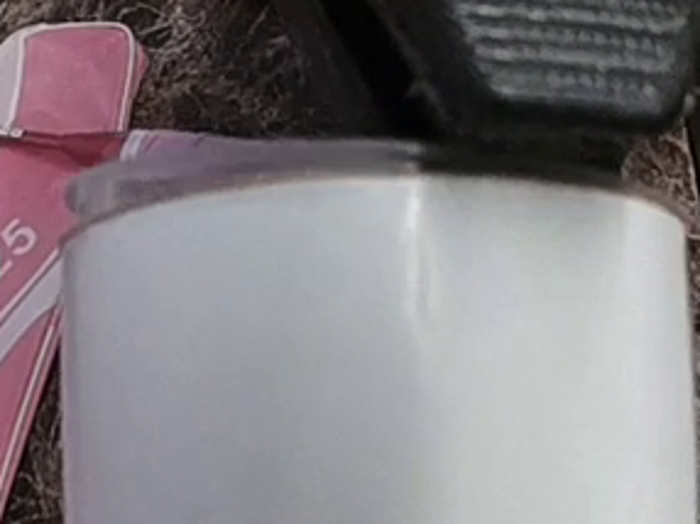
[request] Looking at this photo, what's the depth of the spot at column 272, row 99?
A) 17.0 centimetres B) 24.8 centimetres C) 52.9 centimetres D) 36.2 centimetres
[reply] D
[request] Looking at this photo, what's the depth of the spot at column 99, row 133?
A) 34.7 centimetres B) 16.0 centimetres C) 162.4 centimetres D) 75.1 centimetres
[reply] A
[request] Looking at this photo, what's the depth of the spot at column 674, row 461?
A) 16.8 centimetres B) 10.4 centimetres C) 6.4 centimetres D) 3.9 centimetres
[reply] C
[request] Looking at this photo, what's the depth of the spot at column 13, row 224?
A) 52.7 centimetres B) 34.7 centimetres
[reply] B
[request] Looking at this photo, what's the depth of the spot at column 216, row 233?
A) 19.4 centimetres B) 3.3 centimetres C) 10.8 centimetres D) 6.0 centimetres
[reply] D
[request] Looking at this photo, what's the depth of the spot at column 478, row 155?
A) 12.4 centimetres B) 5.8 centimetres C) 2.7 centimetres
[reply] B
